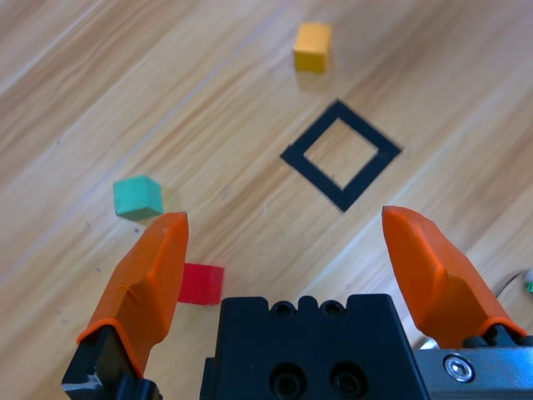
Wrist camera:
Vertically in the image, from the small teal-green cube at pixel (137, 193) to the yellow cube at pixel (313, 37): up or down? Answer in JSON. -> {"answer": "up"}
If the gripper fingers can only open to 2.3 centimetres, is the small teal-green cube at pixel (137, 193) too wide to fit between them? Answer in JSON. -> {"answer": true}
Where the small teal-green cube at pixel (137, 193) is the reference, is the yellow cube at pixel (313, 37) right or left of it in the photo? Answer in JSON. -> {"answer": "right"}
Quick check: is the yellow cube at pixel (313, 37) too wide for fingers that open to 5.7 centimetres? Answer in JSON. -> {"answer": false}
